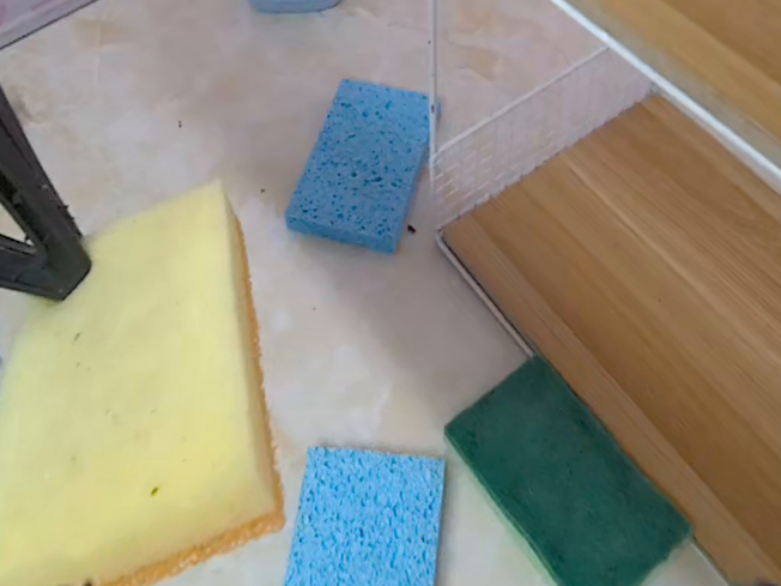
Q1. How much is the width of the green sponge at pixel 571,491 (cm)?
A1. 6.7

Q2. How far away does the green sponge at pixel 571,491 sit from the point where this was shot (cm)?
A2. 41.2

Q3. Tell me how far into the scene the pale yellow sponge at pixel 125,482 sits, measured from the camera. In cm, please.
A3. 18.4

